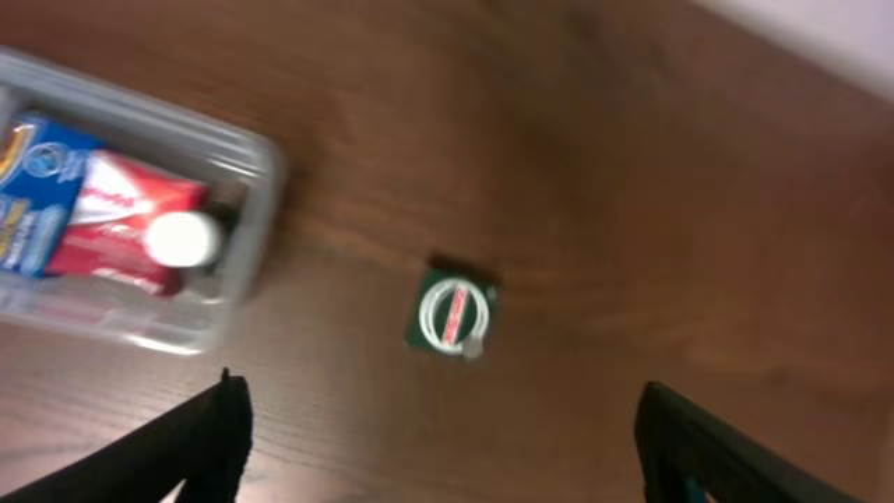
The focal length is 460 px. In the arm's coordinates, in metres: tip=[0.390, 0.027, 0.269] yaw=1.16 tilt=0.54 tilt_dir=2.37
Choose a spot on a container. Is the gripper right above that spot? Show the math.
Container: at (193, 146)
Going straight down, the gripper lands at: (371, 317)
Offset right in the image: about -0.139 m
Offset up in the image: about 0.130 m
Image right, in the arm's axes = (cos(yaw), sin(yaw)) = (cos(1.16), sin(1.16)) = (0.399, 0.917)
Image up, in the arm's axes = (-sin(yaw), cos(yaw)) = (-0.917, 0.399)
Move = offset right * image right + offset up * image up = -0.139 * (0.399, 0.917) + 0.130 * (-0.917, 0.399) = (-0.175, -0.076) m
New position = tip + move = (0.390, 0.027) + (-0.175, -0.076) = (0.215, -0.049) m
Distance to move = sqrt((-0.175)^2 + (-0.076)^2) = 0.191 m
Lined up (within 0.02 m)? 0.191 >= 0.02, so no
